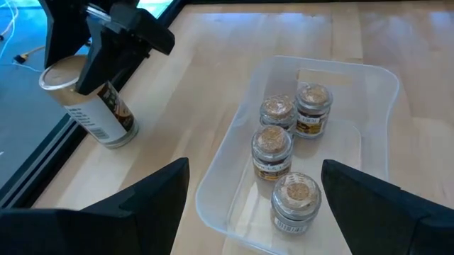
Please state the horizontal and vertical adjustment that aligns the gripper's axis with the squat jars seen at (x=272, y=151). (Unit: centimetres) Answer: 3 centimeters right and 4 centimeters down
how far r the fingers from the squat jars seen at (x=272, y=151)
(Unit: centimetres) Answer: 11 centimeters
